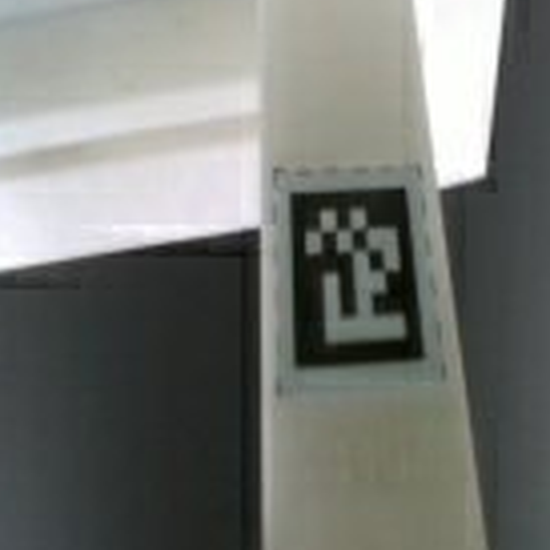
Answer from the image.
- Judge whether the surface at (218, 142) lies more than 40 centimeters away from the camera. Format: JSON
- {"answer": false}
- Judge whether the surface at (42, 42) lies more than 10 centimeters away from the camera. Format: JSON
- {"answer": true}
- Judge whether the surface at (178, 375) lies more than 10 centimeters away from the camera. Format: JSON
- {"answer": true}
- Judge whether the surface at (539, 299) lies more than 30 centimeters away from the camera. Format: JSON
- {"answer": false}
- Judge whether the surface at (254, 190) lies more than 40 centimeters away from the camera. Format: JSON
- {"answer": false}
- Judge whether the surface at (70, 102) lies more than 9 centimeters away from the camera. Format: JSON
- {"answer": true}
